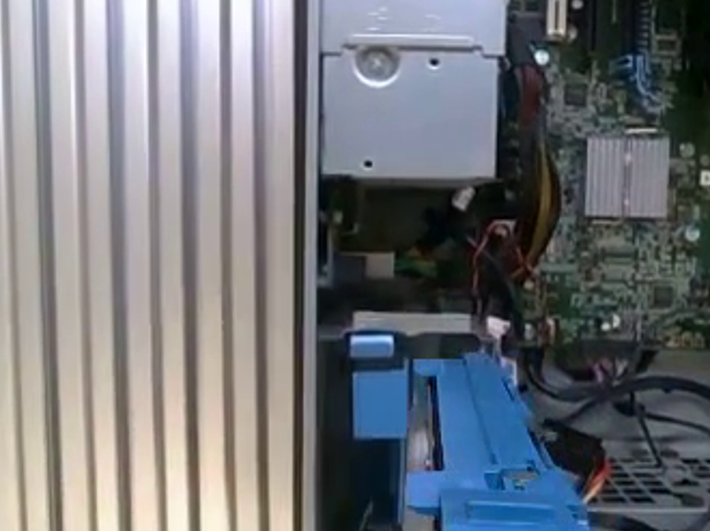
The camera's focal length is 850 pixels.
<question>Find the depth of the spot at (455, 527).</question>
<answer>10 cm.</answer>
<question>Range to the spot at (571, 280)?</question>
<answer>45 cm.</answer>
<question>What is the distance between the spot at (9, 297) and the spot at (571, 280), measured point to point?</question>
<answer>32 cm.</answer>
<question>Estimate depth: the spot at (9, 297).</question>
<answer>49 cm.</answer>
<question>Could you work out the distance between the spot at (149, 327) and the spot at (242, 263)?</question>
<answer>6 cm.</answer>
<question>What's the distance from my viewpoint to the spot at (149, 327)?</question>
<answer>49 cm.</answer>
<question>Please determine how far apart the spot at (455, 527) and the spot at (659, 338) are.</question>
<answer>39 cm.</answer>
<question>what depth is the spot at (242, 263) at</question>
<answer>48 cm.</answer>
